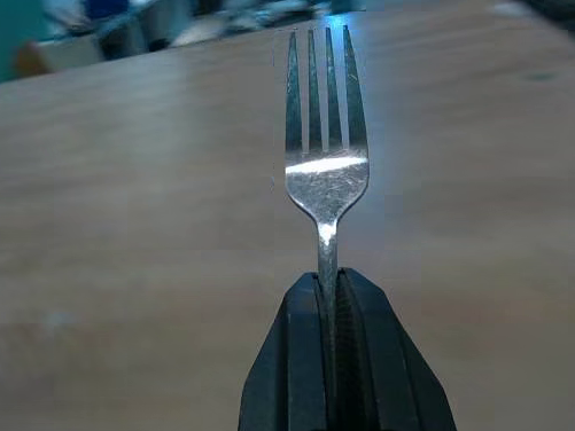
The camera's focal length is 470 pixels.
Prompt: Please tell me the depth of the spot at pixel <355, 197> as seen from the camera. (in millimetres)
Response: Its depth is about 114 millimetres.

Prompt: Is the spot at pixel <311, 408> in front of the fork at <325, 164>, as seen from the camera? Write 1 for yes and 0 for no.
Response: 1

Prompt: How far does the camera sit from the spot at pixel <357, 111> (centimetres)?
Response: Looks like 13.8 centimetres.

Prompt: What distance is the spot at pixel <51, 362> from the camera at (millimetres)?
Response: Around 184 millimetres.

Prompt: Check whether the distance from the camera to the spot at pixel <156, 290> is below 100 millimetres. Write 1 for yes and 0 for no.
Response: 0

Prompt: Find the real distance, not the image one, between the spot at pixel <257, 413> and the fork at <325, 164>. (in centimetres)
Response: Close to 7.1 centimetres.

